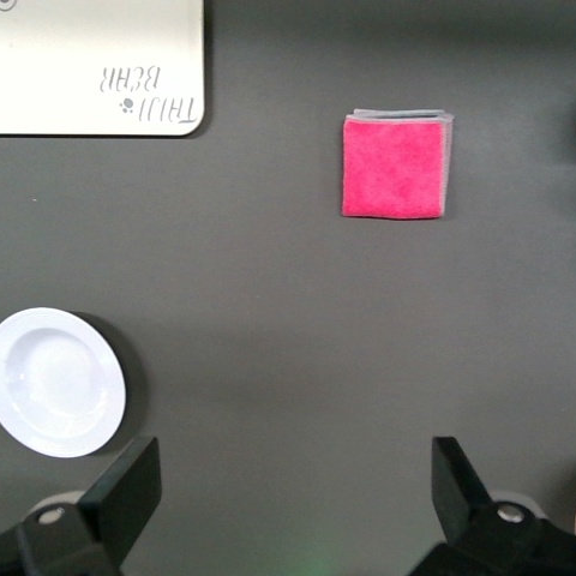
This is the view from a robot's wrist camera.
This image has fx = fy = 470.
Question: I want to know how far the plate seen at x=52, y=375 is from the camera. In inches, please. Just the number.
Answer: 26.6

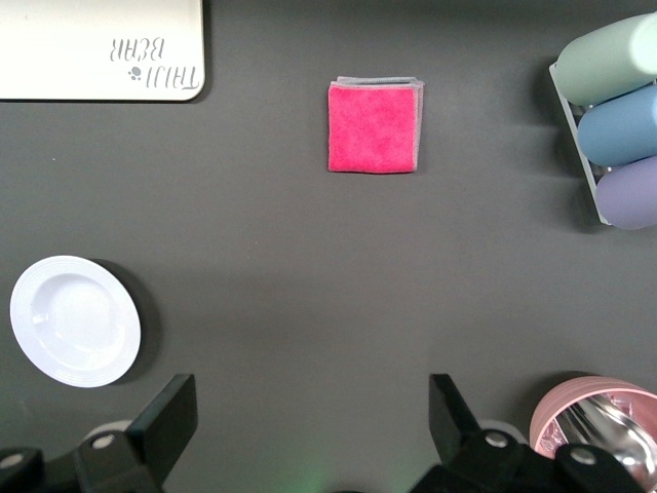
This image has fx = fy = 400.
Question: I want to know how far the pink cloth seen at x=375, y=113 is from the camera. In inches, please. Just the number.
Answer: 20.6

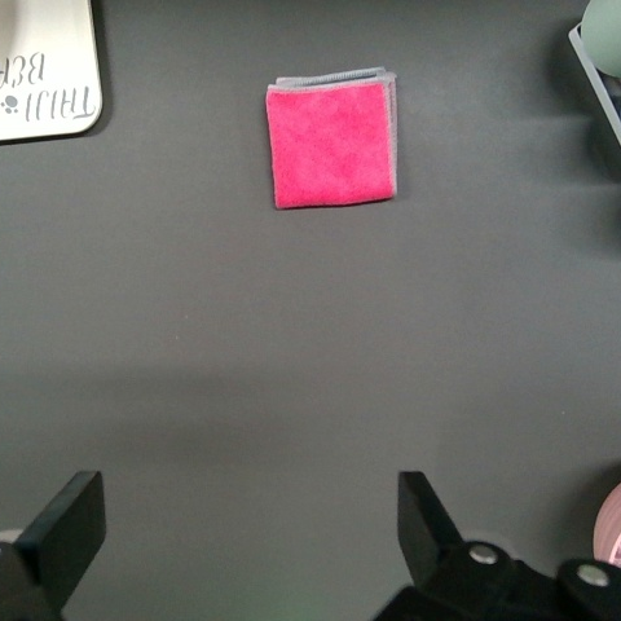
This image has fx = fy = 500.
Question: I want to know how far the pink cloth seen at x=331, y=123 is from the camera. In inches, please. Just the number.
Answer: 19.0

